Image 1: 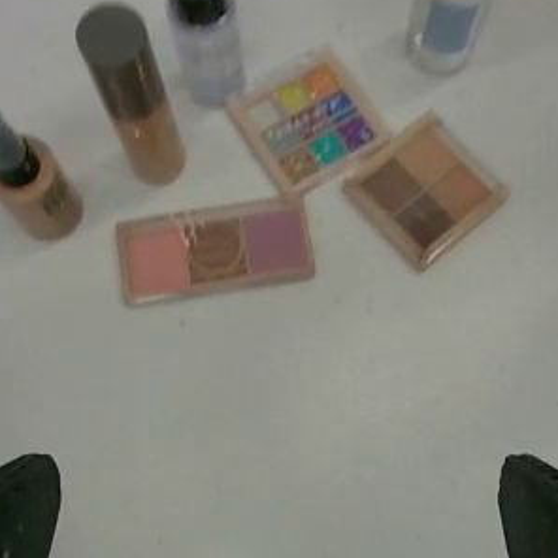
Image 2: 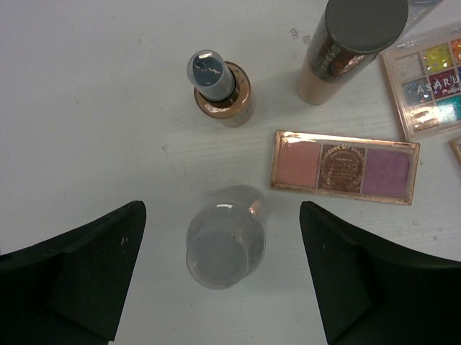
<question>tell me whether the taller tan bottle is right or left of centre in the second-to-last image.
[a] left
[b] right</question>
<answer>[a]</answer>
